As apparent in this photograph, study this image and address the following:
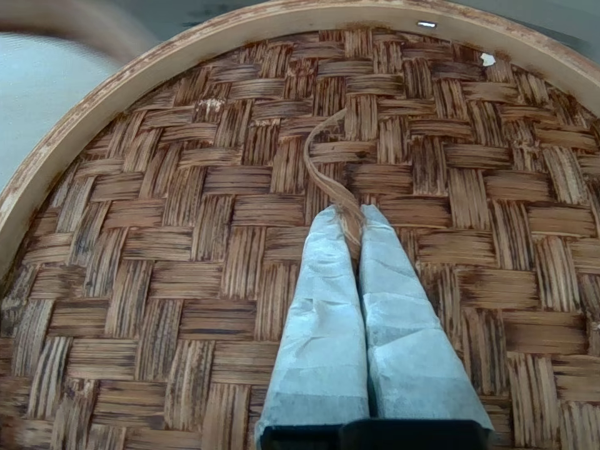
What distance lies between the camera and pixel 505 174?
6.12 inches

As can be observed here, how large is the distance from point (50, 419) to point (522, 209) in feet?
0.585

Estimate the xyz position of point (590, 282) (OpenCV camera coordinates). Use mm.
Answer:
(99, 19, 133)

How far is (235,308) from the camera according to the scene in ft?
0.464

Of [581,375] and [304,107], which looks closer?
[581,375]

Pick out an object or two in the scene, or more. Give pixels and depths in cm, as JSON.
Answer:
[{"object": "lid", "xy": [163, 250], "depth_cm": 15.4}]

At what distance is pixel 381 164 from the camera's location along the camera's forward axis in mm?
162

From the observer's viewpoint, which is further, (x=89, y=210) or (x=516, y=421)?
(x=89, y=210)

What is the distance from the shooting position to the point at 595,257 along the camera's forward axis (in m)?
0.137

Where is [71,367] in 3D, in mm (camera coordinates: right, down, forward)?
(-77, 48, 139)

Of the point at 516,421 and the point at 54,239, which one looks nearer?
the point at 516,421

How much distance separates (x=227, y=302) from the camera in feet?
0.468

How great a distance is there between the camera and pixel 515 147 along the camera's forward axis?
0.528ft

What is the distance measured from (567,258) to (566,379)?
0.041 metres

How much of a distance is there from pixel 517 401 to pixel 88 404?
0.136 m

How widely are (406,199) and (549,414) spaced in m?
0.083

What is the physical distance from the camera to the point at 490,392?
0.404 feet

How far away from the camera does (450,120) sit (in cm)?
17.0
